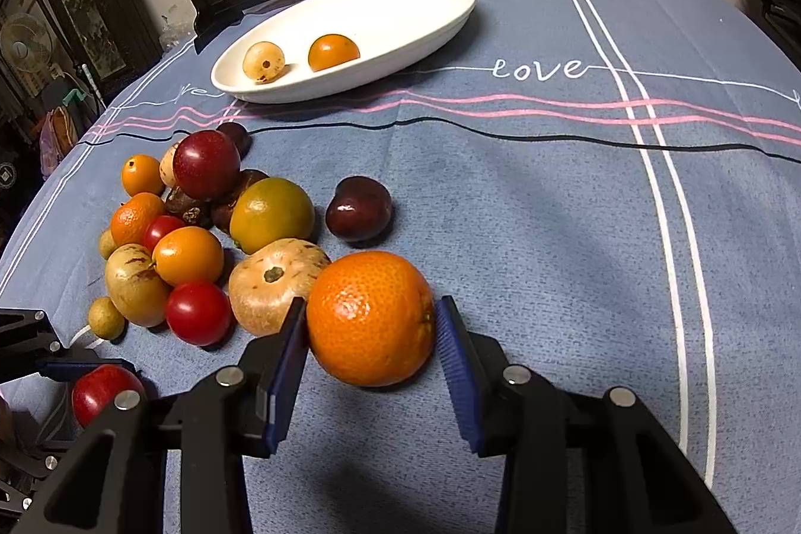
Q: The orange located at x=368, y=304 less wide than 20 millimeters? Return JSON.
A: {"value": false}
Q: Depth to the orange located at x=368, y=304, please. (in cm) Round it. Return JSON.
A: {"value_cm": 10}
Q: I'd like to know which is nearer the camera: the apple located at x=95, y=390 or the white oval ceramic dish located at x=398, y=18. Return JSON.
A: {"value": "apple"}
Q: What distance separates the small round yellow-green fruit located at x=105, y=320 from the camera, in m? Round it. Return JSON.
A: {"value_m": 0.17}
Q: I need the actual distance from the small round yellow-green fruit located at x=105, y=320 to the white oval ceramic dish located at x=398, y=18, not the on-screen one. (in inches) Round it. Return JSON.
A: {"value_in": 14}
